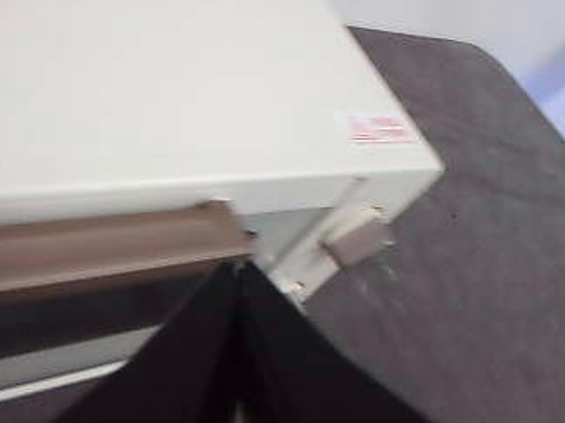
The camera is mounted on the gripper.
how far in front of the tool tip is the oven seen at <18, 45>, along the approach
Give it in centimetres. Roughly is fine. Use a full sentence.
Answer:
Along the tool axis, the oven seen at <18, 45> sits beyond the tool tip by 18 centimetres.
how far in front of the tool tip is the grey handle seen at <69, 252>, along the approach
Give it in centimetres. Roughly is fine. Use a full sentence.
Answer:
Along the tool axis, the grey handle seen at <69, 252> sits beyond the tool tip by 13 centimetres.
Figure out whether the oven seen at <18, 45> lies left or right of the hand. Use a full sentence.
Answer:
In this image, the oven seen at <18, 45> sits on the gripper's left.
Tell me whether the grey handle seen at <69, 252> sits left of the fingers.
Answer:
yes
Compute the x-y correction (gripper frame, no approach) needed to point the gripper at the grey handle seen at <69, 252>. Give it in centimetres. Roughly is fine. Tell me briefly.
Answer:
Go 6 centimetres to the left and 6 centimetres down.
